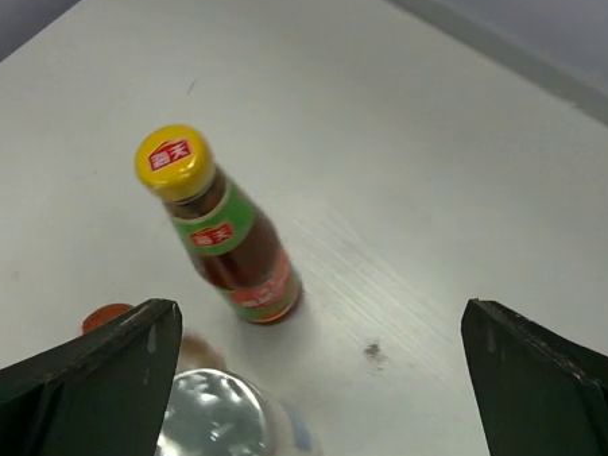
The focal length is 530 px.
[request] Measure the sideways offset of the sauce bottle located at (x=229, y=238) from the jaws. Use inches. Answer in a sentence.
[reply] With respect to the gripper tips, the lateral displacement of the sauce bottle located at (x=229, y=238) is 1.8 inches to the left.
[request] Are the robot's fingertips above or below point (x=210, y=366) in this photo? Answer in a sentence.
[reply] The robot's fingertips appear above point (x=210, y=366) in the photo.
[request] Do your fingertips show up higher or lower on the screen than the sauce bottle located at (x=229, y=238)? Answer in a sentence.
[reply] In the photo, the fingertips appear lower than the sauce bottle located at (x=229, y=238).
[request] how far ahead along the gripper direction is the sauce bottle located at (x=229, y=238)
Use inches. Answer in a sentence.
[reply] For the fingertips to be even with the sauce bottle located at (x=229, y=238), the arm must advance 3.7 inches.
